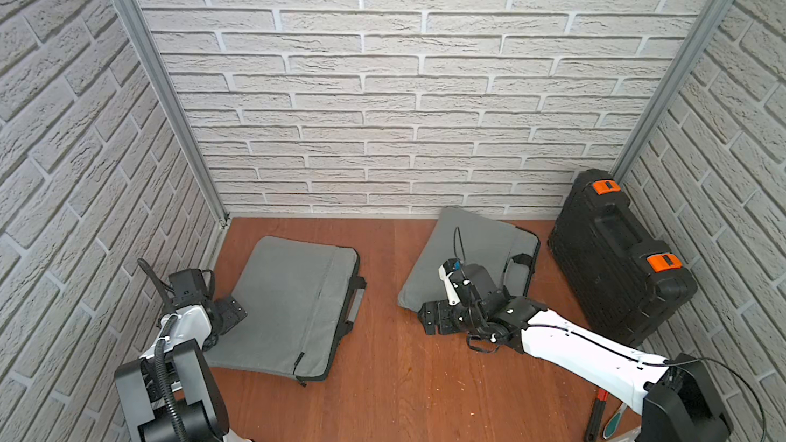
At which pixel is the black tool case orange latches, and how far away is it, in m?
(619, 275), 0.855 m
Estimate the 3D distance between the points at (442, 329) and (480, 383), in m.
0.233
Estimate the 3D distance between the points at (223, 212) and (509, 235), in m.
0.891
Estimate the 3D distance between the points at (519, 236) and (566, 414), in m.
0.505
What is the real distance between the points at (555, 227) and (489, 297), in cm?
53.9
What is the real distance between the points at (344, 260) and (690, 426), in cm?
81.9
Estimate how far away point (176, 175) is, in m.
1.019
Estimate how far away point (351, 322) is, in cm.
98.6
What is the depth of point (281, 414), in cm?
85.2
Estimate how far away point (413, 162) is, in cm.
112.6
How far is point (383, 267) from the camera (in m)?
1.105
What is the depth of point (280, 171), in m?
1.146
